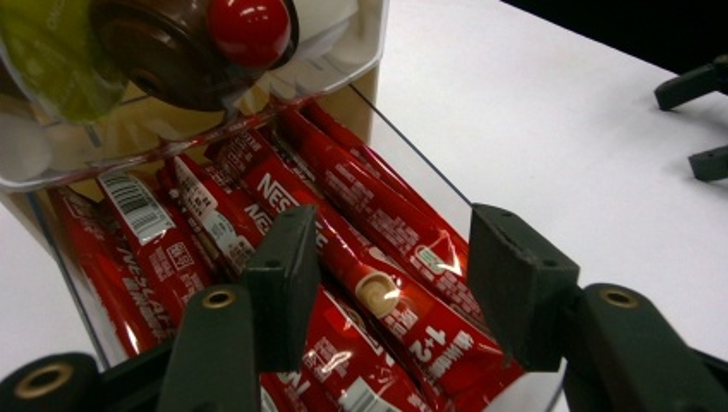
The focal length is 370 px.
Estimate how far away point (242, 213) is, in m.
0.134
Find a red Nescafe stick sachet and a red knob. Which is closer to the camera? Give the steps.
Red Nescafe stick sachet: pixel (139, 320), depth ~ 10.5 cm
Red knob: pixel (249, 23), depth ~ 7.7 cm
Compare the depths: 7.7 < 10.5
Closer: red knob
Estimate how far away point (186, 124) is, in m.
0.109
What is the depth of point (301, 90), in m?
0.122
